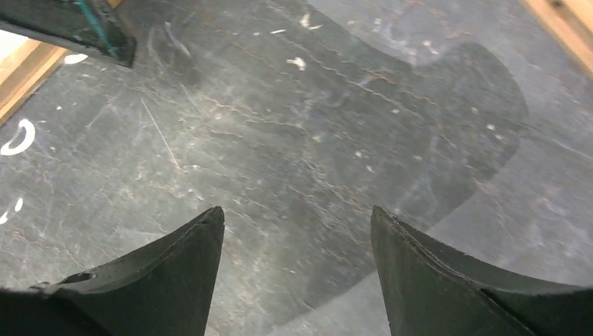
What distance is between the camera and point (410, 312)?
9.5 cm

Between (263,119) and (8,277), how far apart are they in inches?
7.89

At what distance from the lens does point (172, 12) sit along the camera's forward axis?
0.21 meters

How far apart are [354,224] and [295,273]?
0.05 metres

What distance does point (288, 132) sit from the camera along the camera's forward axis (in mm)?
205

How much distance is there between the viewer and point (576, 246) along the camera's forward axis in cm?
19.3

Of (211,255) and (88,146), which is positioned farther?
(88,146)

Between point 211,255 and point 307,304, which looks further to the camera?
point 307,304

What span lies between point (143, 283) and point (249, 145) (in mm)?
139

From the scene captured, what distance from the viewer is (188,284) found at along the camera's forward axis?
0.10 m

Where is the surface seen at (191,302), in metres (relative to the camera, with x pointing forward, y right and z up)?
(0.105, -0.033, -0.042)

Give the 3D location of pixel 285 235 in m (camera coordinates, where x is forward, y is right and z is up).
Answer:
(0.207, -0.006, -0.041)

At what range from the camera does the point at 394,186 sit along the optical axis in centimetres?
20.0

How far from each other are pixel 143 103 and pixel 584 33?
0.26 meters

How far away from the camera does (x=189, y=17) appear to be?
0.21 m

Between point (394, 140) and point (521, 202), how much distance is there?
0.08m

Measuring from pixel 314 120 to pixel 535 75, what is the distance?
128 mm

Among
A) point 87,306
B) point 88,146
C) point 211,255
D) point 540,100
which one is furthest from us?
point 88,146

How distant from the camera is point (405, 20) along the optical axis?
19.7 cm

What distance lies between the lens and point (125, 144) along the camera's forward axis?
21.4 centimetres

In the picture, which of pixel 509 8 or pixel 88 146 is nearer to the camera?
pixel 509 8

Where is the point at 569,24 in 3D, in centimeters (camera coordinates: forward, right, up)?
(18.9, 15.3, 8.0)

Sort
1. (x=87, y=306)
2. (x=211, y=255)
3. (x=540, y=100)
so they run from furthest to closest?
1. (x=540, y=100)
2. (x=211, y=255)
3. (x=87, y=306)
